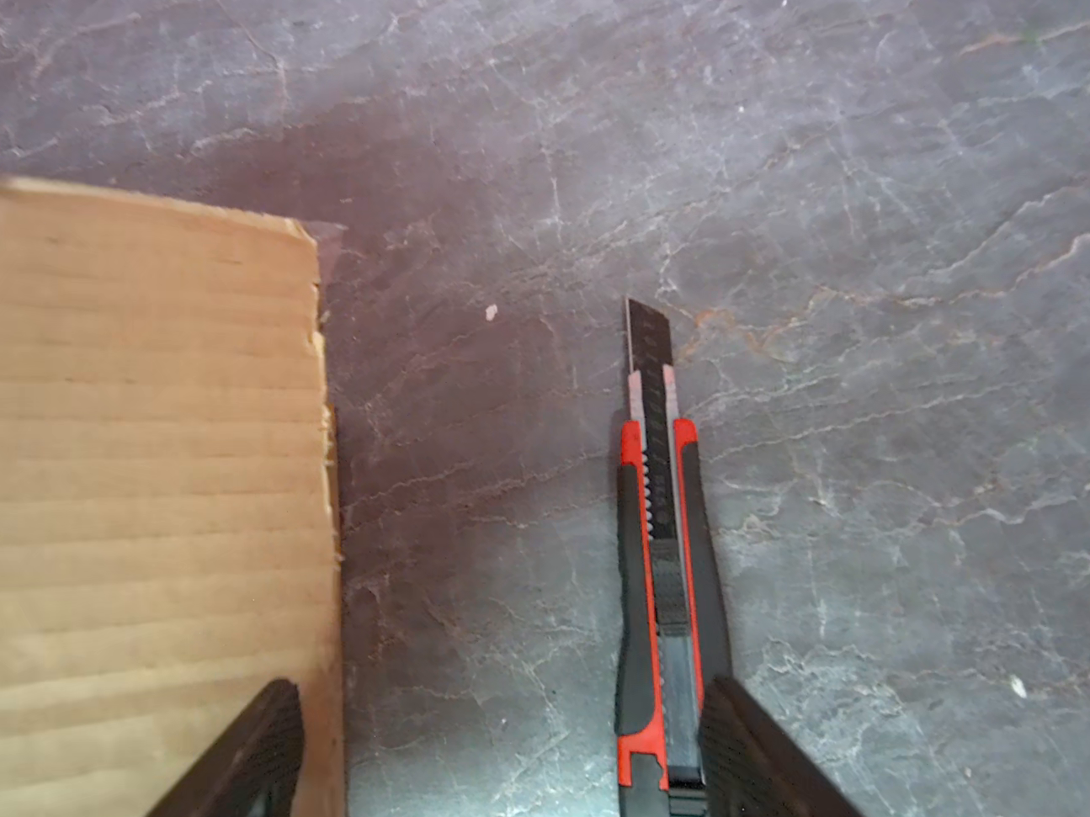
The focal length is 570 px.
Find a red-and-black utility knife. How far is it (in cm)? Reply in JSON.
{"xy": [673, 645], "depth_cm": 20.2}
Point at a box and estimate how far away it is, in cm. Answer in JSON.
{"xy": [39, 358], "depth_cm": 10.2}
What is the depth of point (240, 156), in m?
0.311
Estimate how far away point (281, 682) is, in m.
0.096
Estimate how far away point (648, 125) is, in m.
0.277
